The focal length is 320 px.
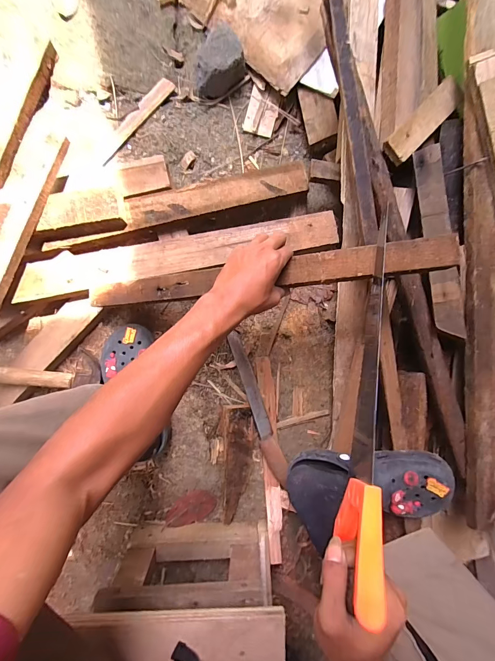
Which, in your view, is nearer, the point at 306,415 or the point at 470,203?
the point at 470,203

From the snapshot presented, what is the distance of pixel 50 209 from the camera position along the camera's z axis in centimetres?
55.5

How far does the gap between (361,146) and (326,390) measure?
1.473 feet

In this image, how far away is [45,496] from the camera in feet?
0.757

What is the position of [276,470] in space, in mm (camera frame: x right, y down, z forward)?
(58, 277, 626)

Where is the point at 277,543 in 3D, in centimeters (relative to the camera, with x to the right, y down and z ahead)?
(5.7, 39.9, 59.2)

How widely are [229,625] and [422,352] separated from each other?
0.472m

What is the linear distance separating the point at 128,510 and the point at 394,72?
94.5 cm

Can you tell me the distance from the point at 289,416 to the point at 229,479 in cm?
17.3

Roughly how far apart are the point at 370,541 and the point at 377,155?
1.799 feet

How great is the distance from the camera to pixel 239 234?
0.590 meters

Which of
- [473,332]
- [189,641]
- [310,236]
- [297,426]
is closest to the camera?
[189,641]

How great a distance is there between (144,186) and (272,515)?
0.677m

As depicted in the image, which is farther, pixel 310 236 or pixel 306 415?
pixel 306 415

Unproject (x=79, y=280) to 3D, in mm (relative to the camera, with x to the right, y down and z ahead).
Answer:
(-306, -91, 574)

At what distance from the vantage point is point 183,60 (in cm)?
69.2

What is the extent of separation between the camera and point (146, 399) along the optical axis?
300mm

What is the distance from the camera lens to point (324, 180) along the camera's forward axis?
0.586 m

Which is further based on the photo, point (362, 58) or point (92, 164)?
point (92, 164)

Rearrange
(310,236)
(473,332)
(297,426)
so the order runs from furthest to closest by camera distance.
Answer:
(297,426) > (310,236) > (473,332)

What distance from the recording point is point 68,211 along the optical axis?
0.555 metres

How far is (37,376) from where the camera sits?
1.880 feet

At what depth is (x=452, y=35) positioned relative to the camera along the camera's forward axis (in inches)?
23.32
